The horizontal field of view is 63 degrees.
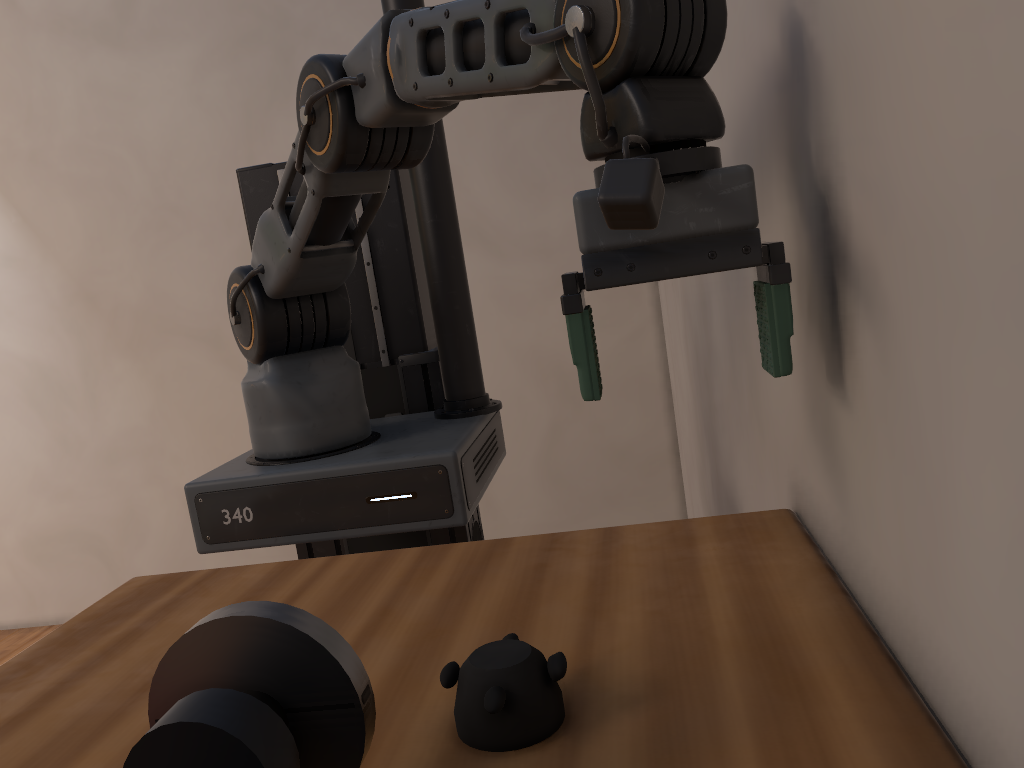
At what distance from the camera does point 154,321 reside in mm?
2976

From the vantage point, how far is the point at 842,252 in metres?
0.436

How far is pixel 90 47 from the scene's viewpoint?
2854 millimetres

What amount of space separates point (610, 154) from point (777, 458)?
39.1 cm

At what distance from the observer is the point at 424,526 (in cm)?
86.3

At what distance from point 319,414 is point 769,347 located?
0.587 meters

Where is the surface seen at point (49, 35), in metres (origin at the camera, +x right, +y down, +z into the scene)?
(-1.591, -1.199, 2.865)

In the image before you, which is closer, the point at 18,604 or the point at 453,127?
the point at 453,127

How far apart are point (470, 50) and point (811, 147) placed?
0.226m

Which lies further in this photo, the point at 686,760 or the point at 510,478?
the point at 510,478

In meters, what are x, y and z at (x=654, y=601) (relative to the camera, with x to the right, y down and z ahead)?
(0.093, 0.142, 0.543)

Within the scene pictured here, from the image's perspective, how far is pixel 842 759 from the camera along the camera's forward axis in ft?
1.164

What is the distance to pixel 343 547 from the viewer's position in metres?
1.190

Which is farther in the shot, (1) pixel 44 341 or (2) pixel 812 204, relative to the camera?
(1) pixel 44 341

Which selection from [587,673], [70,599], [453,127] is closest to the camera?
[587,673]

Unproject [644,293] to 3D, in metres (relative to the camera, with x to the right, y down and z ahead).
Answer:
(0.437, -0.298, 2.745)

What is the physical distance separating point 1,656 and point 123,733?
306.6 centimetres

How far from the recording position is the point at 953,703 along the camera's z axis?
0.355 metres

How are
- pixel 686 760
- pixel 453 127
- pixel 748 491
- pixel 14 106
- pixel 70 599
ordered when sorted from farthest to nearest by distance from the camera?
pixel 70 599 > pixel 14 106 > pixel 453 127 > pixel 748 491 > pixel 686 760

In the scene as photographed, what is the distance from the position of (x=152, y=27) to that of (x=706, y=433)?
7.916ft

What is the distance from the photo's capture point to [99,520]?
312.5 centimetres

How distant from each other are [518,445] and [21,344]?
1.865 m

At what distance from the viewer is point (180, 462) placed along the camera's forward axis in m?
3.047
